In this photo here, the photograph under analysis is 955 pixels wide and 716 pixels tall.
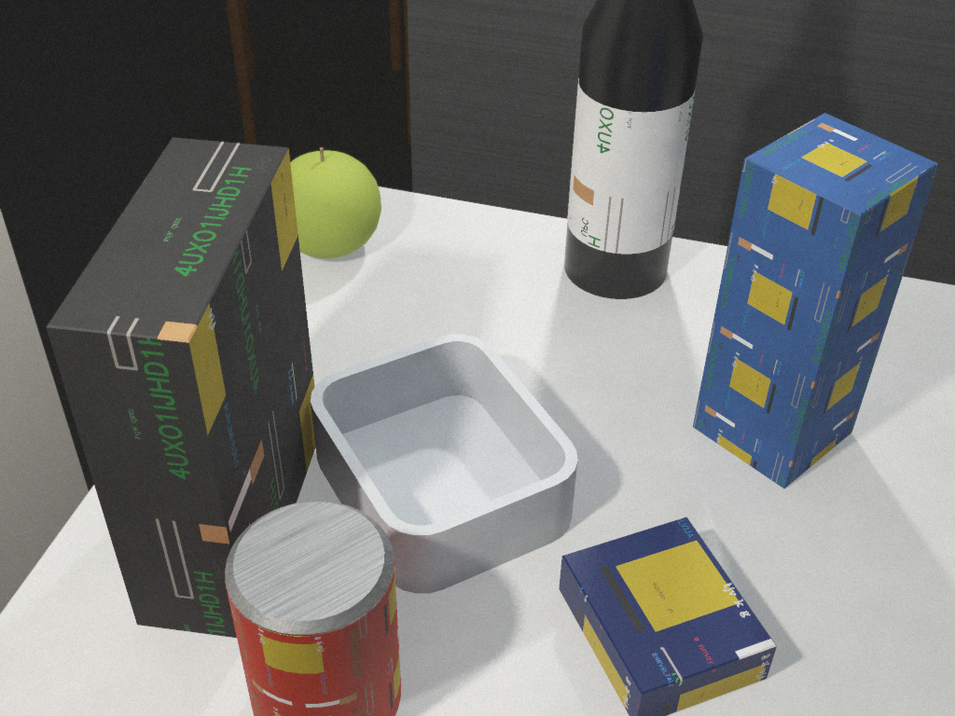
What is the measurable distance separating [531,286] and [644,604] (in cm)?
30.6

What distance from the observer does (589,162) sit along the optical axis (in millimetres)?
761

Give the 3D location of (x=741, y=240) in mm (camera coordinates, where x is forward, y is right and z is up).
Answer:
(621, 143, 64)

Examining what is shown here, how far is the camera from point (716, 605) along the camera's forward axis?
0.585 m

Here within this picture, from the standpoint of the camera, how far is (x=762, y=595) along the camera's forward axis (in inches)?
24.70

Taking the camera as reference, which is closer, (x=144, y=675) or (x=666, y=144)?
(x=144, y=675)

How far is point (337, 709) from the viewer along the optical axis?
519mm

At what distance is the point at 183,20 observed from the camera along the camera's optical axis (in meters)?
3.216

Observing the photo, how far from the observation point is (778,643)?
23.78 inches

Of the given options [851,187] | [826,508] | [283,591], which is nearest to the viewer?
[283,591]

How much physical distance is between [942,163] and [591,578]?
0.665 meters

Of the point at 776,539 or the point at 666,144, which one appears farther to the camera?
the point at 666,144

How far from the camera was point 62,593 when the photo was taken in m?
0.622

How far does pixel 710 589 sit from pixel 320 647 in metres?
0.215

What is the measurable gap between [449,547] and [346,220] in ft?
0.960

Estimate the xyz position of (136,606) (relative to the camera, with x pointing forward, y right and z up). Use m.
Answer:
(0.595, -0.177, -0.129)

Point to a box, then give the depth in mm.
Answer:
(808, 292), 602 mm

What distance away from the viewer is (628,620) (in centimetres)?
57.8
